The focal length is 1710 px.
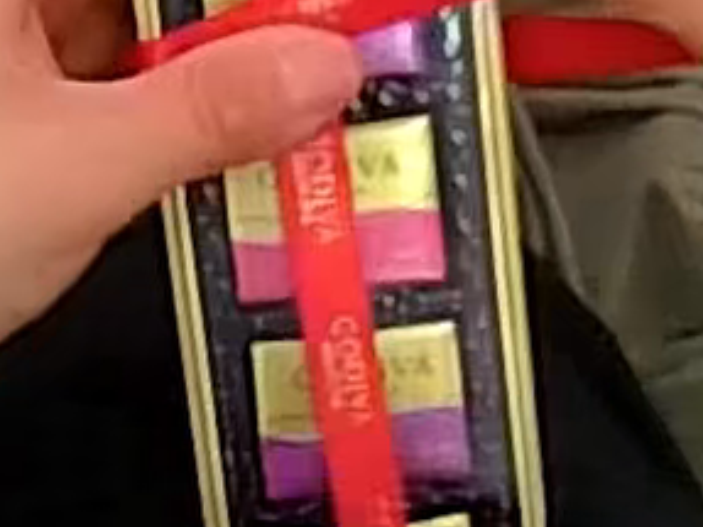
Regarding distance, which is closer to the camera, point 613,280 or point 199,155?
point 199,155

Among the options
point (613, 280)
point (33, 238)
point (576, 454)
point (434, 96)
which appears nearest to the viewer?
point (33, 238)

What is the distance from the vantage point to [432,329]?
323 millimetres

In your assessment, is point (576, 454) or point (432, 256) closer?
point (432, 256)

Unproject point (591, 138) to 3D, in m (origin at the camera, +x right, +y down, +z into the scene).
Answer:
(0.062, -0.032, 0.439)

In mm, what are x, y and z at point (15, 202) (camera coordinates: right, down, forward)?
(-55, -10, 284)

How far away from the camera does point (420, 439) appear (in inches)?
12.76

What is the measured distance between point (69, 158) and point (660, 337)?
192 mm

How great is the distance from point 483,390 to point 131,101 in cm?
8.9

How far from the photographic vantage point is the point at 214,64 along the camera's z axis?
29.1 cm

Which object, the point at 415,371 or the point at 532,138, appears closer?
the point at 415,371

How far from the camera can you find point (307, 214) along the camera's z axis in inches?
12.24

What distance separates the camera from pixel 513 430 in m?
0.33

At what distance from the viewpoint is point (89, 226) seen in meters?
0.29

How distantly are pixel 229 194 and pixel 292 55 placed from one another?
0.04 m

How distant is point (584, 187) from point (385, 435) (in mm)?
138

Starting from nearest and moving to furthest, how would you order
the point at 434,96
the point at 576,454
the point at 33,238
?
the point at 33,238 < the point at 434,96 < the point at 576,454

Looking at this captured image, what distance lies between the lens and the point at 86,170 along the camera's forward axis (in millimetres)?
287

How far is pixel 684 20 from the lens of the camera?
0.834 ft

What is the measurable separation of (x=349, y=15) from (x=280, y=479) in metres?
0.09

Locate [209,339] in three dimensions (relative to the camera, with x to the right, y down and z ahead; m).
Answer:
(-0.026, 0.014, 0.318)

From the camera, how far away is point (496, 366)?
1.067 ft

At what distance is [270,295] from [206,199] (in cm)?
2.3
